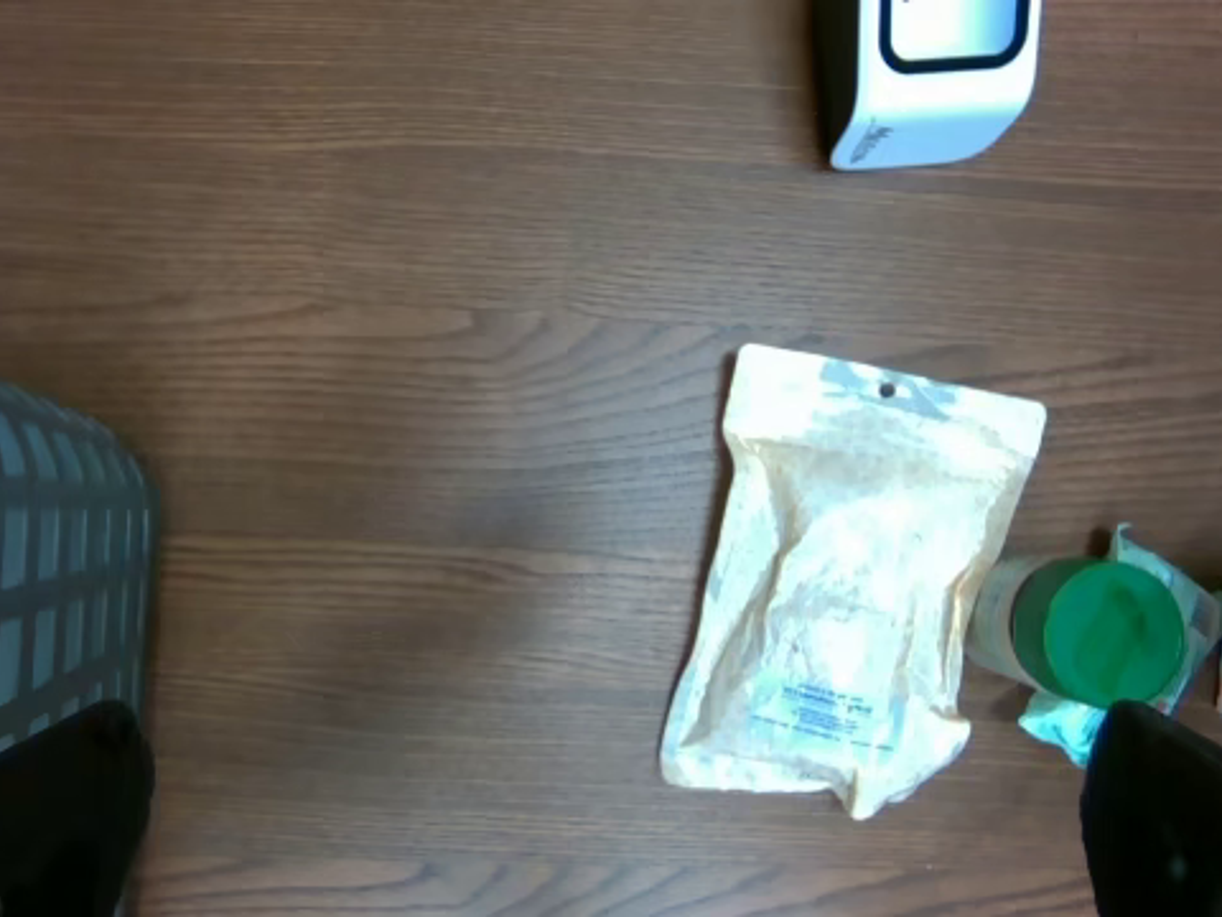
1. What is the maximum extent of the packet at (x=882, y=457)? Roughly is fine.
9 inches
2. How broad is the packet at (x=882, y=457)? Roughly is fine.
5 inches
3. What is the distance between the camera and the packet at (x=882, y=457)? Roughly is fine.
17 inches
